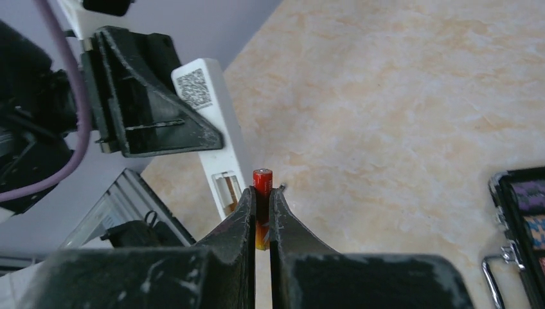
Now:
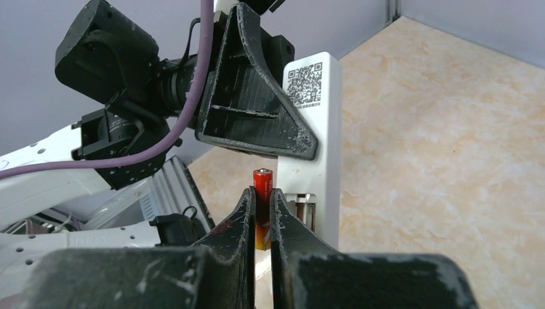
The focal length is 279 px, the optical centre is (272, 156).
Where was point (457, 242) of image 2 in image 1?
[397, 166]
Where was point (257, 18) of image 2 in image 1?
moved
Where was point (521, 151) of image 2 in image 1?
[435, 67]
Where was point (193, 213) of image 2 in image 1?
[153, 217]
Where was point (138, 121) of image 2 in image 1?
[28, 133]
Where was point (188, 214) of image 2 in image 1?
[149, 219]
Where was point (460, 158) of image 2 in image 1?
[385, 89]
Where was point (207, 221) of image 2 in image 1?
[172, 222]
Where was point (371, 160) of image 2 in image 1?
[308, 115]
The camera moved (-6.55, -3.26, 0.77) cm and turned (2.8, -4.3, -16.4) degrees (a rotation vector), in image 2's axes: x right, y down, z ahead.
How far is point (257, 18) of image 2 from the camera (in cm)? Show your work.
Same point in image 1: it moved, so can't triangulate
Depth ≈ 20.3 cm
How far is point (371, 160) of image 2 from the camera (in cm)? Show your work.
Same point in image 1: (308, 115)
Lens distortion: small
Without the rotation = (308, 115) rotated by (-2.8, 4.3, 16.4) degrees = (337, 143)
Parallax in x = 337 − 371 = -34 px
Pixels from centre = 337 − 272 = 65 px
Depth = (focal length × move right − pixels from centre × move ahead) / parallax = (279 × (-6.55) − 65 × 0.77) / (-34) = (-1827.45 − 50.05) / (-34) = -1877.5 / (-34) = 55.2 cm
